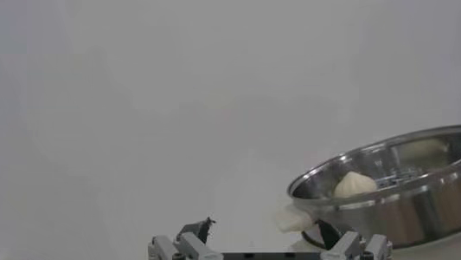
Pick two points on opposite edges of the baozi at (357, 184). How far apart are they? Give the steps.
True size ≈ 6.3 cm
Edges: (338, 184), (375, 184)
Size in the image = 375 - 338 = 37 px
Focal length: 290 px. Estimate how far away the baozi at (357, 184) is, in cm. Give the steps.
Depth = focal length * true size / size in the image = 290 * 6.3 / 37 = 49.4 cm
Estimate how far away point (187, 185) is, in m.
0.701
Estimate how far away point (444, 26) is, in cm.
74.4
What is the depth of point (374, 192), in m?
0.329
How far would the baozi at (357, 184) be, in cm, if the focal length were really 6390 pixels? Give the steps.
Depth = focal length * true size / size in the image = 6390 * 6.3 / 37 = 1088.0 cm
